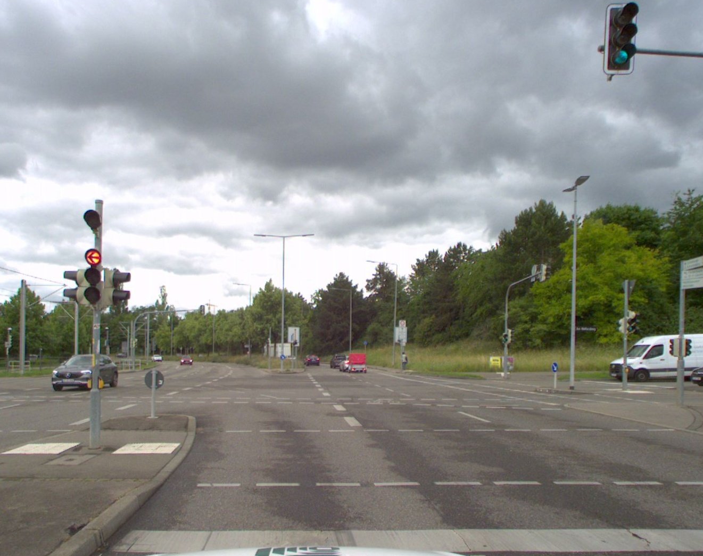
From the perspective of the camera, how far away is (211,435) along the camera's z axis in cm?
907

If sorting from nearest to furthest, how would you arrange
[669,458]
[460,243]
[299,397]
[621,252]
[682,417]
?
[669,458], [682,417], [299,397], [621,252], [460,243]

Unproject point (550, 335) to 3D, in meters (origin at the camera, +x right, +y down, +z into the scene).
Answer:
(18.29, 5.55, 50.66)

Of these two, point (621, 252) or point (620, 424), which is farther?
point (621, 252)

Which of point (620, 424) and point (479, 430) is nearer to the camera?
point (479, 430)

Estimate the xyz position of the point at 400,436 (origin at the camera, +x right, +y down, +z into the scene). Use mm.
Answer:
(847, 2798, 9054)

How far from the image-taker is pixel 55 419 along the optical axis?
10980mm

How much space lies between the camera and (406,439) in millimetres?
8850

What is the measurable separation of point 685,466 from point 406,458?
3591 mm

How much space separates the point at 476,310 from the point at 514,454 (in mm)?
64555

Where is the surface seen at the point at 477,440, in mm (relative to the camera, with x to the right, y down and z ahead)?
(2107, 2755, 8857)

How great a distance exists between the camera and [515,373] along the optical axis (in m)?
37.2

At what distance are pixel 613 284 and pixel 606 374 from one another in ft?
62.2

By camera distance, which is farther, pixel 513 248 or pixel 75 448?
pixel 513 248

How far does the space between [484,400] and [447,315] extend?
181 ft

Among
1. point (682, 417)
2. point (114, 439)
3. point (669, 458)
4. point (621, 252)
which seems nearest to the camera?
point (669, 458)

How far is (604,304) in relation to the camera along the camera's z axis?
48.2 meters

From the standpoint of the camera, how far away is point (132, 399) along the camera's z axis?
54.8 ft

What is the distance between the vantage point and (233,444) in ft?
26.9

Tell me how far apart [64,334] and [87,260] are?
7587 centimetres

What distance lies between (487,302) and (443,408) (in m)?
48.1

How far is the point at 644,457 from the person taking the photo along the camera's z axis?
7672 millimetres

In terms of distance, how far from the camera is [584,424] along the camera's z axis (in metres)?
11.1
